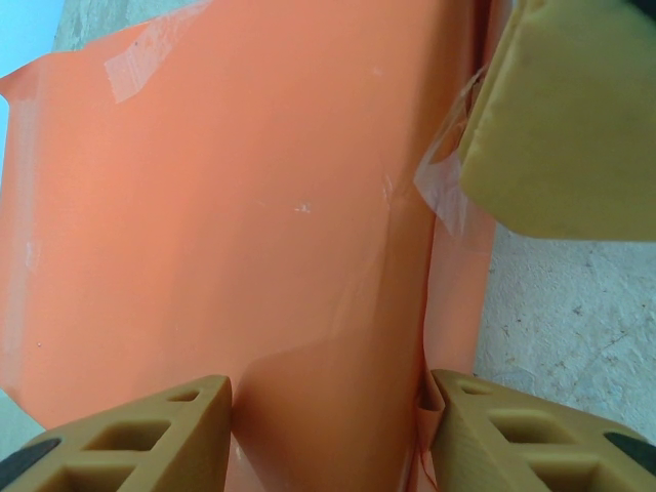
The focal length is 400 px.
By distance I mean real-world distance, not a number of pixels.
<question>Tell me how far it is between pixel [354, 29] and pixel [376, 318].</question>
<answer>Approximately 6 centimetres</answer>
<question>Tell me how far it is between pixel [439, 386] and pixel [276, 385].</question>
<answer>Approximately 3 centimetres</answer>
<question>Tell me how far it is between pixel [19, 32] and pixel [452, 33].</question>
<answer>Approximately 49 centimetres</answer>
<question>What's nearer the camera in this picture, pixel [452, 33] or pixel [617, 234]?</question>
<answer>Pixel [617, 234]</answer>
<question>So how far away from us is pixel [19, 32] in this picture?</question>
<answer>Approximately 39 centimetres</answer>
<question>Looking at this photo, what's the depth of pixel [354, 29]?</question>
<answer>Approximately 8 centimetres</answer>
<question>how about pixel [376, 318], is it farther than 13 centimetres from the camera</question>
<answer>No</answer>
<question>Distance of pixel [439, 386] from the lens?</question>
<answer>Approximately 8 centimetres</answer>
